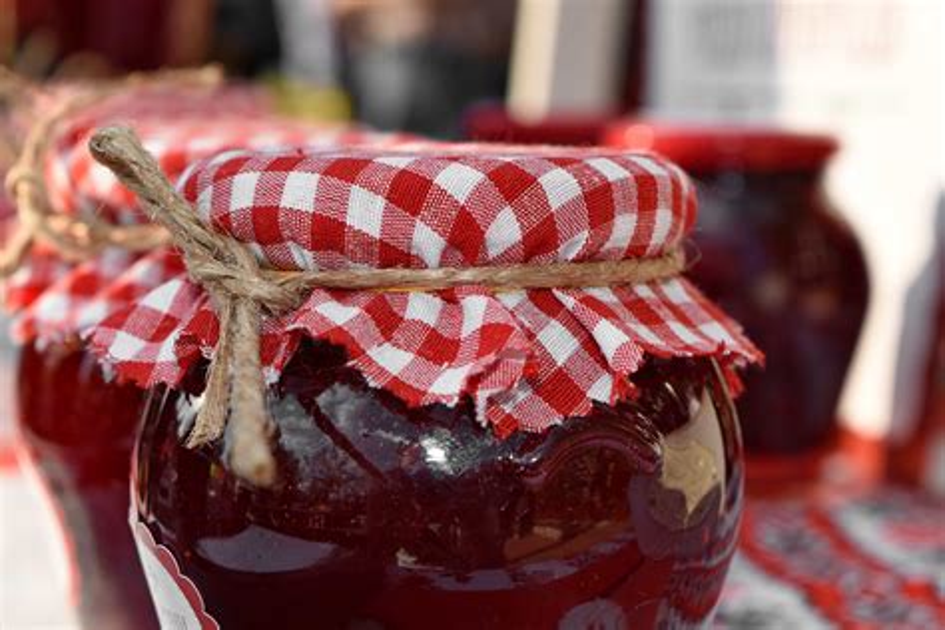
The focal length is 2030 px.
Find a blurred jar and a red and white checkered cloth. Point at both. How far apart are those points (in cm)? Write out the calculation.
Blurred jar: pixel (772, 274), depth ~ 55.2 cm
Red and white checkered cloth: pixel (423, 234), depth ~ 35.0 cm
Difference in the image plane ~ 9.0 cm
Depth difference = 55.2 - 35.0 = 20.2 cm
Total distance = sqrt(difference in the image plane**2 + depth difference**2) = sqrt(9.0**2 + 20.2**2) = 22.1 cm
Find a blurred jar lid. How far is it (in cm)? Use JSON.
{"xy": [724, 146], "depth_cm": 55.3}
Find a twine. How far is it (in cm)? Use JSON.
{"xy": [290, 292], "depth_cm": 35.6}
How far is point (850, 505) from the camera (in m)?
0.554
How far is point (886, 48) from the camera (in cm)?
60.9
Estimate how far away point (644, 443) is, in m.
0.360
